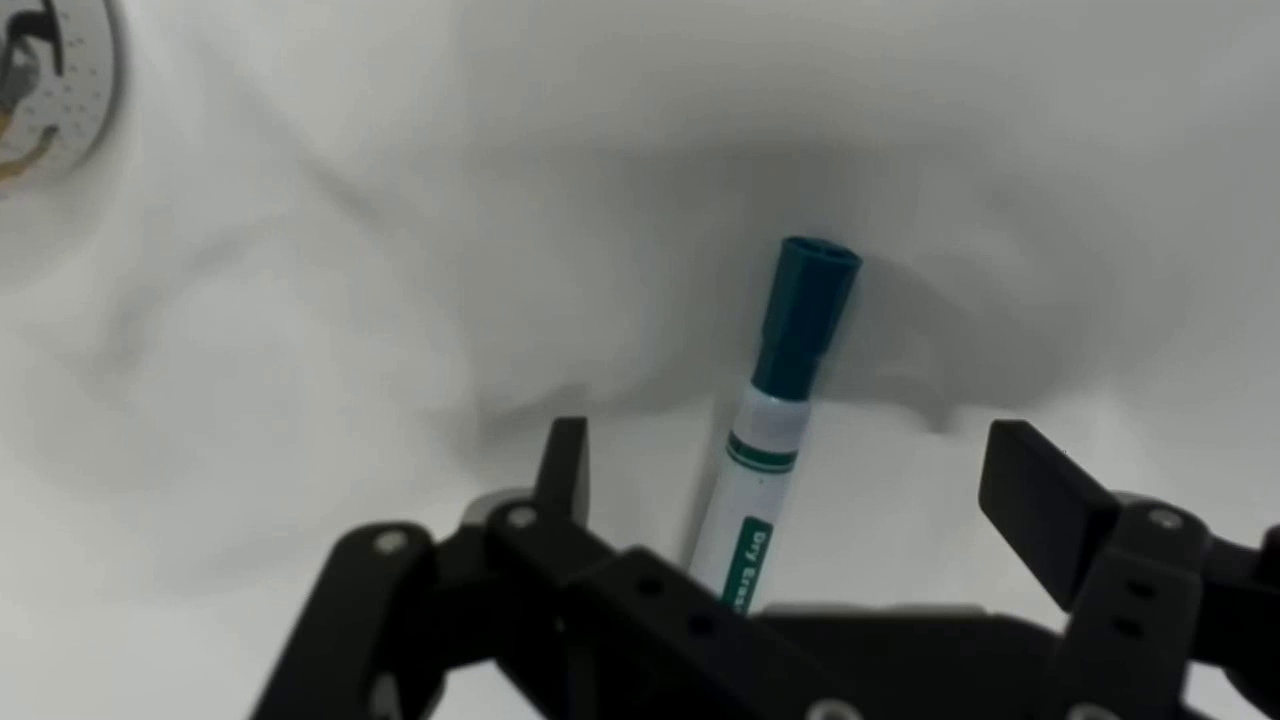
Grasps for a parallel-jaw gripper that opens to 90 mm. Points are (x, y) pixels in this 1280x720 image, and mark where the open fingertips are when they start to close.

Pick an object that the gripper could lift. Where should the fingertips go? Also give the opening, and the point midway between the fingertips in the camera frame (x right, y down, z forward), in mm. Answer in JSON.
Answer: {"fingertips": [[687, 412], [843, 450]], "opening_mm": 40, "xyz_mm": [30, 17, 183]}

